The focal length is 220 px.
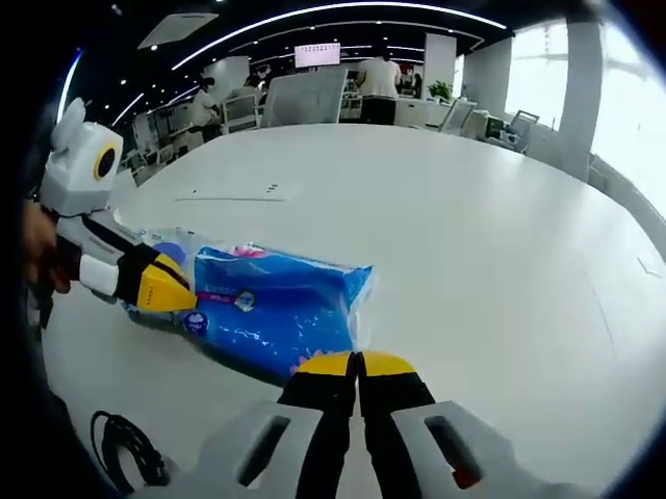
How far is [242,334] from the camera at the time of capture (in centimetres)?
13.2

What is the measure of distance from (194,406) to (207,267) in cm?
11.5

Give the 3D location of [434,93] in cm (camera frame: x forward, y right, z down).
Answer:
(244.9, 123.1, -238.6)

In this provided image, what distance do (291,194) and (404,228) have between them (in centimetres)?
17.6

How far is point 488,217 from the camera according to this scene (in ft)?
0.918

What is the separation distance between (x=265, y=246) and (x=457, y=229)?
0.232 meters

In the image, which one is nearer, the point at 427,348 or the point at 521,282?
the point at 427,348

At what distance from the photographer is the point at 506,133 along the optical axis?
5.701 feet

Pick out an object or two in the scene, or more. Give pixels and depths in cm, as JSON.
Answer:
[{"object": "crinkly blue plastic tissue pack", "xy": [276, 312], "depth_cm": 13.8}, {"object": "broad white round table", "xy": [500, 229], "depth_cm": 26.0}]

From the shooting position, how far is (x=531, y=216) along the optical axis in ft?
0.960

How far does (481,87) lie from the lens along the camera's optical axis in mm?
2641

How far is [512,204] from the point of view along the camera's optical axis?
318 millimetres

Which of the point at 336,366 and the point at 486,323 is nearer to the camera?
the point at 336,366

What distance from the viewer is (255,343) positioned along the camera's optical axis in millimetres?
130

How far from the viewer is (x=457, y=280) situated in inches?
7.77

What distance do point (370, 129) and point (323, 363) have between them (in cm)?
76.7

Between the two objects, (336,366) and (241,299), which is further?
(241,299)

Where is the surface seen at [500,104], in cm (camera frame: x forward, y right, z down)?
(230.9, 239.0, -240.6)
